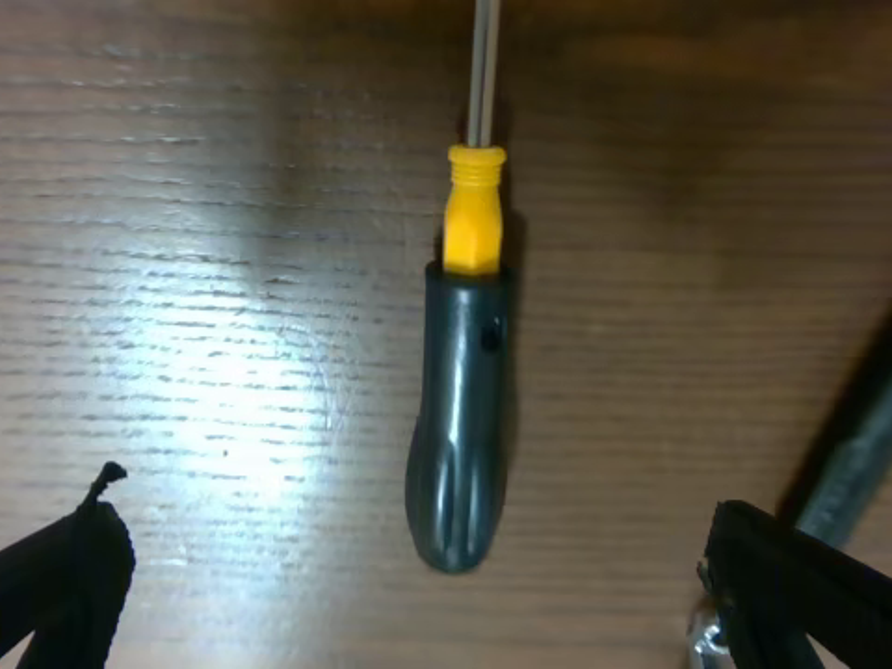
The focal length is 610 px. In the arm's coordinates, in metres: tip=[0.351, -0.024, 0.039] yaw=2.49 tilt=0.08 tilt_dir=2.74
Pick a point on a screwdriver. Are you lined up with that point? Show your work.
Screwdriver: pixel (458, 463)
Where the gripper would land: (396, 391)
Error right in the picture ≈ 0.012 m
Error up in the picture ≈ -0.007 m
Picture right, in the arm's axes = (cos(yaw), sin(yaw)) = (cos(2.49), sin(2.49)) = (-0.795, 0.606)
Picture up, in the arm's axes = (-sin(yaw), cos(yaw)) = (-0.606, -0.795)
Move = error right × picture right + error up × picture up = 0.012 × (-0.795, 0.606) + (-0.007) × (-0.606, -0.795) = (-0.005, 0.013) m
New position = tip + move = (0.351, -0.024) + (-0.005, 0.013) = (0.346, -0.011) m
Length of the move = √((-0.005)² + 0.013²) = 0.014 m
Lined up (within 0.02 m)? 0.014 < 0.02, so yes
